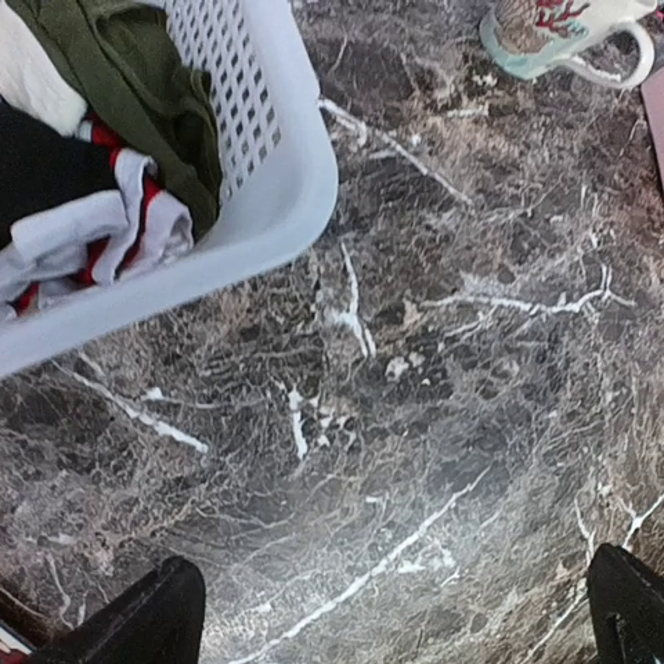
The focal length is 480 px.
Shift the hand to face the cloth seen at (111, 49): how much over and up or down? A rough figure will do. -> Left by 6 in / up by 6 in
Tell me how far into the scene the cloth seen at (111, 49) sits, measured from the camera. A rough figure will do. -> Approx. 7 in
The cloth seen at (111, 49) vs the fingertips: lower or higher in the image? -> Higher
